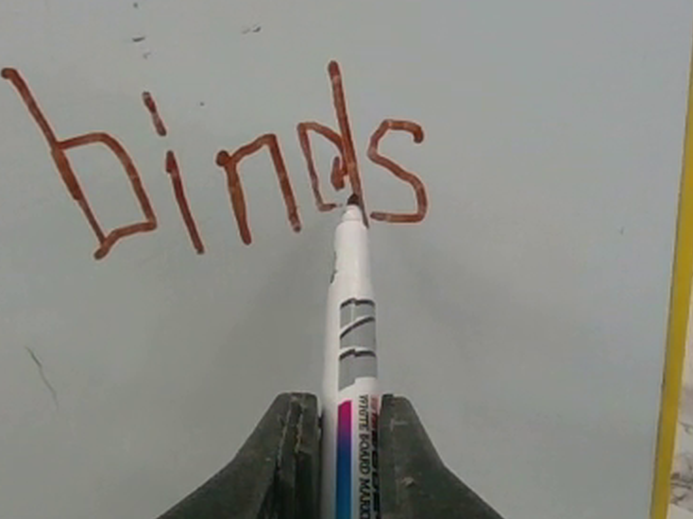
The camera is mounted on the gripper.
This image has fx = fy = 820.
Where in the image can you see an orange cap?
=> I don't see any orange cap in this image.
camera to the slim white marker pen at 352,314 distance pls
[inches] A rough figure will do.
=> 6 inches.
